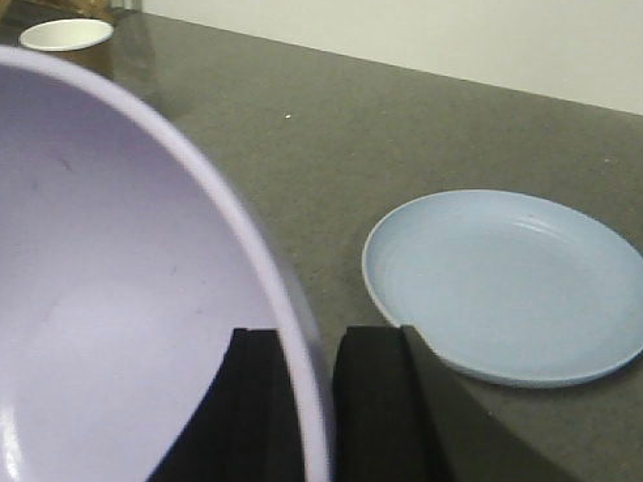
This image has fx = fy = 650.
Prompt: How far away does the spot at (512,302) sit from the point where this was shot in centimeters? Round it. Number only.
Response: 52

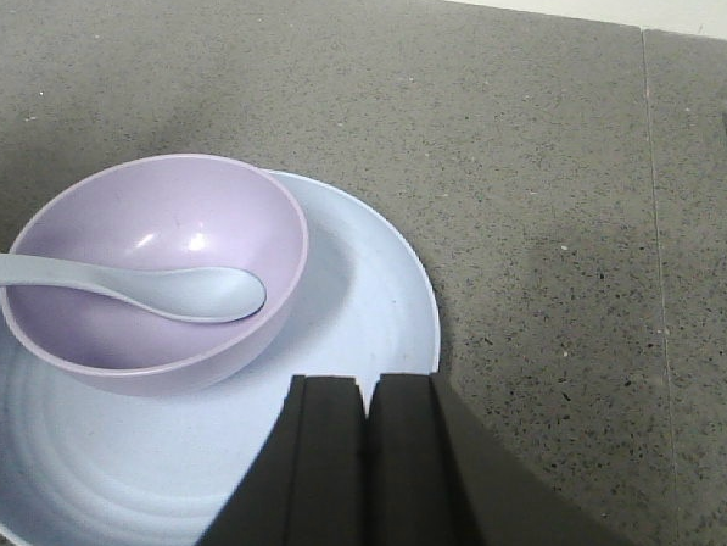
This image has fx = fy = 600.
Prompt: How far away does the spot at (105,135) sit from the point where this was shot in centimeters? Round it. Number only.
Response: 43

